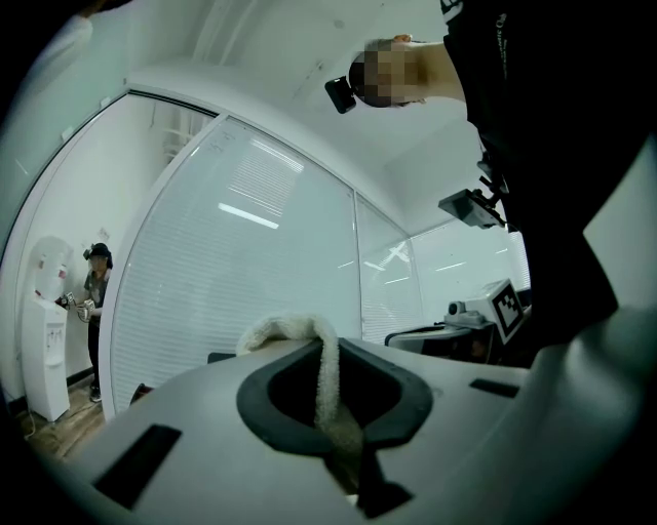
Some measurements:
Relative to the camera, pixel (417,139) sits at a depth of 53 in.
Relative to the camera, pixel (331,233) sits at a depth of 40 in.
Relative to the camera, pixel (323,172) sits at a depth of 45 in.
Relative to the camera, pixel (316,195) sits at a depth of 40 in.
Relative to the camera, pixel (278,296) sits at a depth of 27 in.
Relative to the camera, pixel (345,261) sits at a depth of 41 in.
